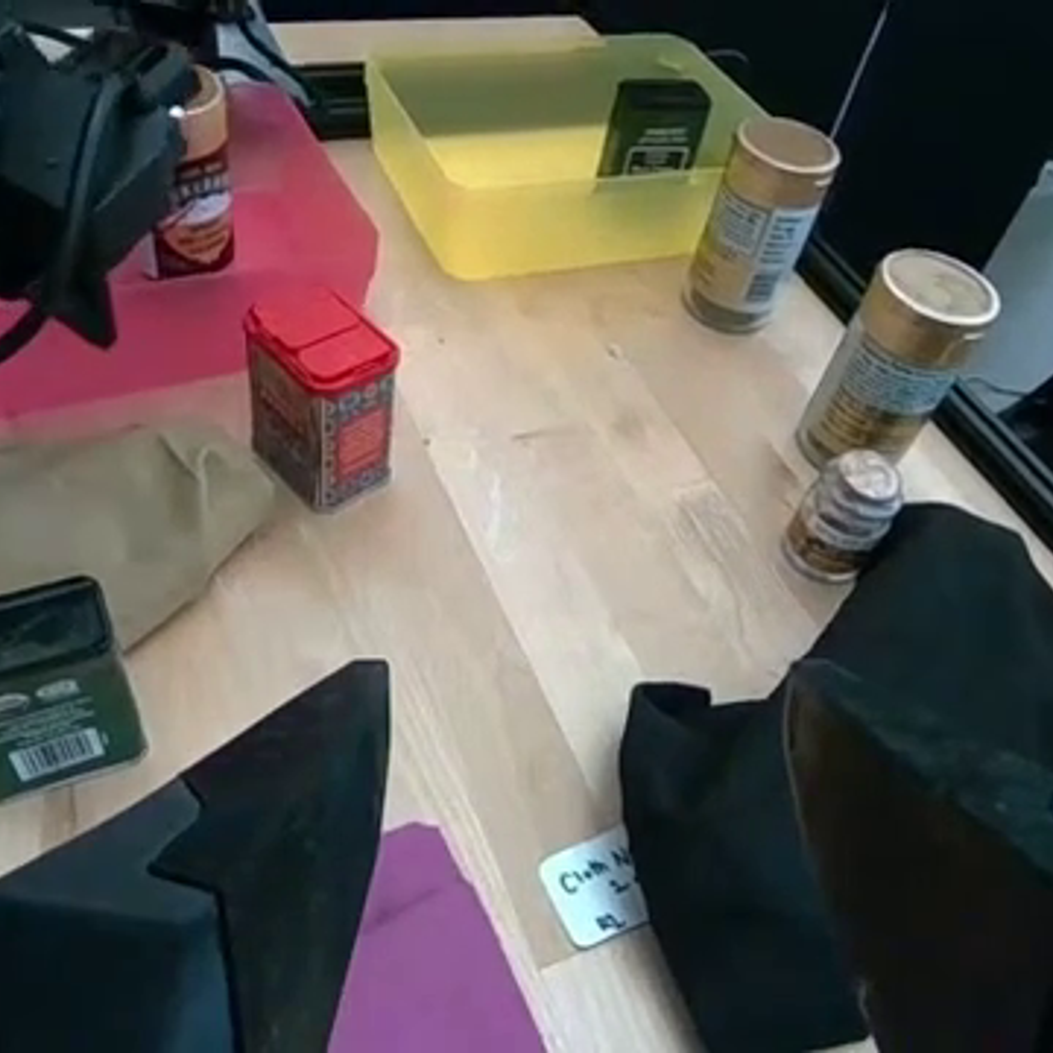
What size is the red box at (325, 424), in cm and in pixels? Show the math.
Actual span ≈ 10.0 cm
Edge pixels: (316, 289), (332, 508)
Span in the image = √((332 - 316)² + (508 - 289)²) = 220 px
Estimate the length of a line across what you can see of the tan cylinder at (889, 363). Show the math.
Actual span ≈ 5.7 cm
Edge pixels: (842, 336), (944, 394)
Span in the image = √((944 - 842)² + (394 - 336)²) = 117 px
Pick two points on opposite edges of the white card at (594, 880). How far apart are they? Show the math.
Actual span ≈ 3.4 cm
Edge pixels: (580, 846), (618, 935)
Span in the image = √((618 - 580)² + (935 - 846)²) = 97 px
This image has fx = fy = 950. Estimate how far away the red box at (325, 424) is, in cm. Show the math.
Depth = focal length × actual span / span in the image = 950 × 10.0 / 220 = 43.2 cm
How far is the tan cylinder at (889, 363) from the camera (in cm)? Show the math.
Depth = focal length × actual span / span in the image = 950 × 5.7 / 117 = 46.3 cm
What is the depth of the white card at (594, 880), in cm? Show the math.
Depth = focal length × actual span / span in the image = 950 × 3.4 / 97 = 33.3 cm
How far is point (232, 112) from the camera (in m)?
0.605
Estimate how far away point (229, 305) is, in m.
0.472
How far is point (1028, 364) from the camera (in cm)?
214.4
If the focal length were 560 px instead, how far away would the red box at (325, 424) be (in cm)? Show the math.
Depth = focal length × actual span / span in the image = 560 × 10.0 / 220 = 25.5 cm
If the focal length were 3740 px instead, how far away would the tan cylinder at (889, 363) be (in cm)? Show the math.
Depth = focal length × actual span / span in the image = 3740 × 5.7 / 117 = 182.2 cm
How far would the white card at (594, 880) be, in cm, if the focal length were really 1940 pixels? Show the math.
Depth = focal length × actual span / span in the image = 1940 × 3.4 / 97 = 68.0 cm
